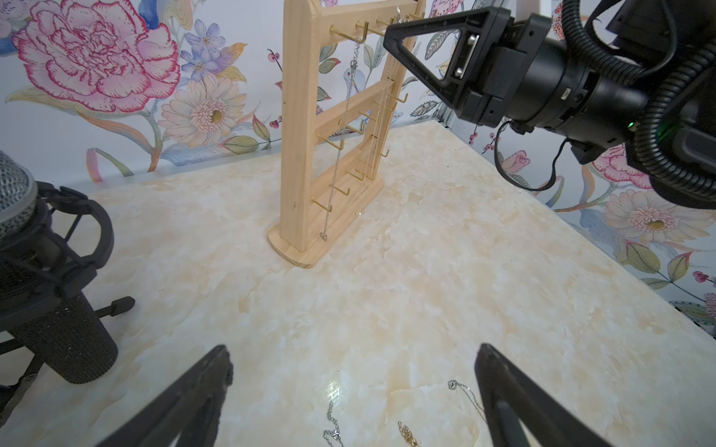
Question: The jewelry display stand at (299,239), relative to the gripper: left side or right side? Reply in plain English.
Answer: left

Question: If we only count the gripper's forward direction, how far is the jewelry display stand from the fingertips in centimeters? Reply in plain English.
Answer: Approximately 22.9 cm.

